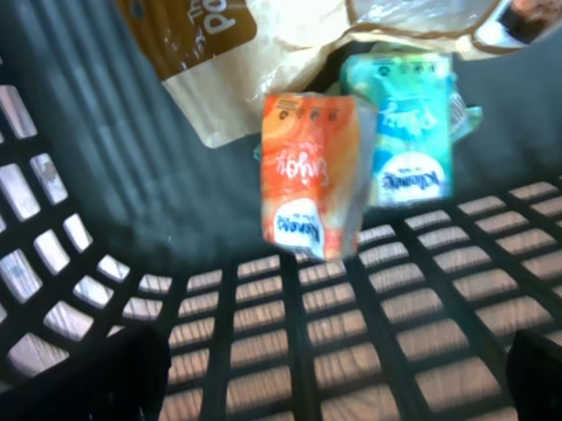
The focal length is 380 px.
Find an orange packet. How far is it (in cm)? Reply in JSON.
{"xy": [317, 128], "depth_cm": 16.6}
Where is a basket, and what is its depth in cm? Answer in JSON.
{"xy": [560, 253], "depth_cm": 18.6}
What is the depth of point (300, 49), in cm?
18.0
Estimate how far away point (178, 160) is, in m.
0.230
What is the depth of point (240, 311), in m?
0.198
